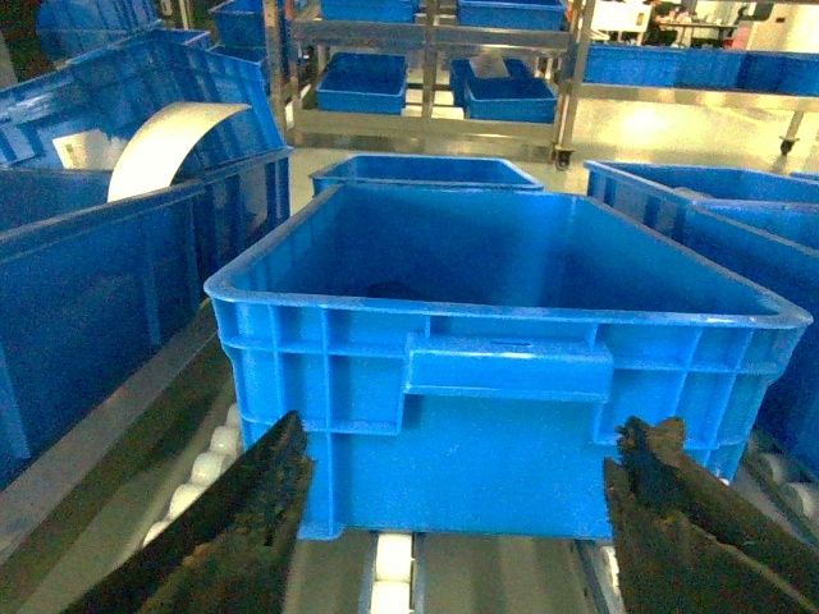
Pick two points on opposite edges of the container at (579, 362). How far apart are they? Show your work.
Real span ≈ 30.1 cm
Edges: (232, 362), (787, 362)
Apparent span = 787 - 232 = 555 px
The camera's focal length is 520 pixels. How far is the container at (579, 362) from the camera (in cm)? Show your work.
Depth = focal length * real span / apparent span = 520 * 30.1 / 555 = 28.2 cm
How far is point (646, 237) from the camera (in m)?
0.452
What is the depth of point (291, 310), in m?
0.262
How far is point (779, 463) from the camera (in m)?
0.433
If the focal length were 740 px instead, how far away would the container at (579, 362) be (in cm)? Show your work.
Depth = focal length * real span / apparent span = 740 * 30.1 / 555 = 40.1 cm
